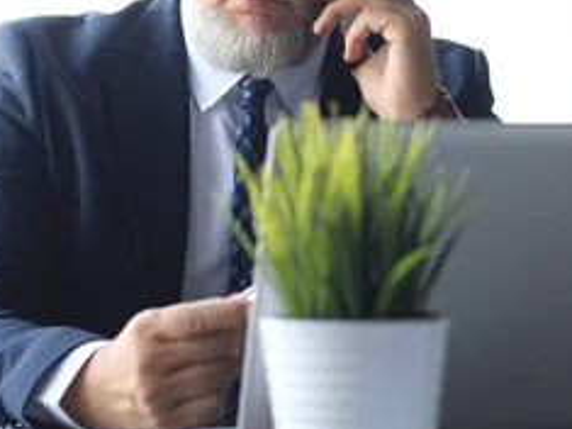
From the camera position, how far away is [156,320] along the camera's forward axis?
5.26ft

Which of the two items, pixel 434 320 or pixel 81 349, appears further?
pixel 81 349

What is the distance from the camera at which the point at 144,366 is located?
1596mm

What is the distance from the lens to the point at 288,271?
4.27 ft

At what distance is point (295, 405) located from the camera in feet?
4.32

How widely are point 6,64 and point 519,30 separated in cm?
252

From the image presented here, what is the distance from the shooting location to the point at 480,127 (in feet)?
4.68

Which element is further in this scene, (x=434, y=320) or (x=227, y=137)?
(x=227, y=137)

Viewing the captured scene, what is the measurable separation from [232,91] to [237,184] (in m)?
0.16

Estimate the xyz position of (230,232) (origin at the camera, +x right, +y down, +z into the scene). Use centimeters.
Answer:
(-7, 2, 232)

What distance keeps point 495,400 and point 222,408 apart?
0.86 ft

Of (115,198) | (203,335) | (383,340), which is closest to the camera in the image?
(383,340)

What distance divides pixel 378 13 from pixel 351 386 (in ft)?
3.68

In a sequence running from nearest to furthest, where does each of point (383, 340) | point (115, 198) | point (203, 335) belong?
point (383, 340)
point (203, 335)
point (115, 198)

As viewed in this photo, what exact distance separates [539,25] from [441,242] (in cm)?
330

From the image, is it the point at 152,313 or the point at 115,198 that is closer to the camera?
the point at 152,313

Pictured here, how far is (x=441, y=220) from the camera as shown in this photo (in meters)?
1.31

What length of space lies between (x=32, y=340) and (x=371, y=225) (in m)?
0.62

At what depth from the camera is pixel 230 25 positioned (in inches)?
92.8

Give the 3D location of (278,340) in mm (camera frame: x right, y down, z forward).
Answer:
(-5, 91, 1309)

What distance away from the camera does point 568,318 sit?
151 cm

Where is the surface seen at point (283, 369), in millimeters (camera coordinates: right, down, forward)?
(-2, 113, 1319)

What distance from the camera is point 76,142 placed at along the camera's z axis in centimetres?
230
